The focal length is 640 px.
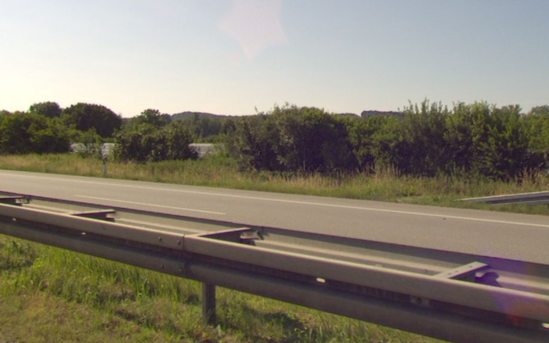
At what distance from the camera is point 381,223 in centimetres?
1225

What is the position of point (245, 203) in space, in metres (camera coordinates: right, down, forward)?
(-0.73, 0.79, 16.51)

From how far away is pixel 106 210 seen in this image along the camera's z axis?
1357 centimetres

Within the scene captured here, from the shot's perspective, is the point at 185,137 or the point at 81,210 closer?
the point at 81,210

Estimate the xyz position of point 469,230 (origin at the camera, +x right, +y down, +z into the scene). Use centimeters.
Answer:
(347, 101, 1135)

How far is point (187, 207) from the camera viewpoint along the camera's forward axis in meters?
15.0

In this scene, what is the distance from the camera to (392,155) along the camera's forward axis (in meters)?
29.5

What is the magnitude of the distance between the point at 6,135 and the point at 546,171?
144 feet

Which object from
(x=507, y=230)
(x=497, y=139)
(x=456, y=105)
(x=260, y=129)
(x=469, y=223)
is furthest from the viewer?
(x=260, y=129)

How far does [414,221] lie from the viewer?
1285 cm

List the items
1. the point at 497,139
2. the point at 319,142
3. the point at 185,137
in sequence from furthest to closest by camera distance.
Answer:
the point at 185,137 > the point at 319,142 > the point at 497,139

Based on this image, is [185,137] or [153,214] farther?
[185,137]

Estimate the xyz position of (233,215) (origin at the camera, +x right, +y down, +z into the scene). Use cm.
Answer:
(-82, 87, 1309)

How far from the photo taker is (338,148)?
3296 centimetres

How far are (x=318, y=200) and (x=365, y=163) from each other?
43.0ft

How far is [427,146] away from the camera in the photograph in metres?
28.5

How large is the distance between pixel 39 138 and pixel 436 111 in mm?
35429

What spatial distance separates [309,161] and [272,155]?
11.1 ft

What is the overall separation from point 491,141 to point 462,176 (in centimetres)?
186

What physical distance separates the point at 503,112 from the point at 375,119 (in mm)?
6942

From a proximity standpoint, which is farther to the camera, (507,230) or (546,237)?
(507,230)

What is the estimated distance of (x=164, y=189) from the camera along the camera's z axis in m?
21.8

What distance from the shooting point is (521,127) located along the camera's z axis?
2701 cm
